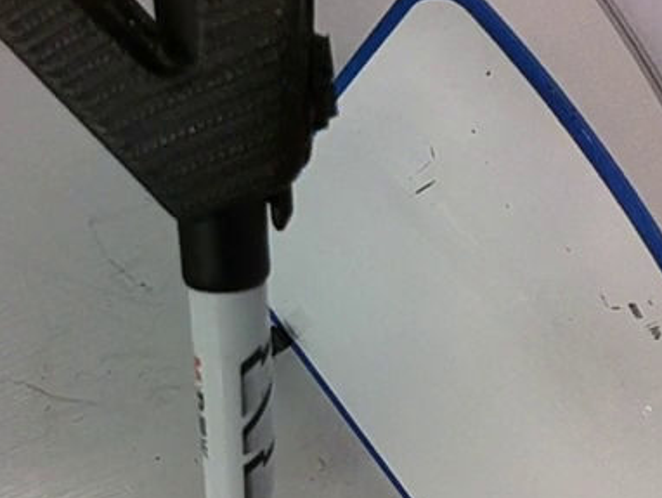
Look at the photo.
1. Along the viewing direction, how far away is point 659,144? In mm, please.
Close to 513mm.
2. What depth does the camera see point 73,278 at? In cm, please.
Its depth is about 32.6cm.
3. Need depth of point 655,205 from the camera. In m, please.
Close to 0.486m.
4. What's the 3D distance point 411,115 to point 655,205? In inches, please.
The distance is about 15.0in.
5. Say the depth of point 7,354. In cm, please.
30.1cm, roughly.
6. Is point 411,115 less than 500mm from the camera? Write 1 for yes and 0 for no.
1
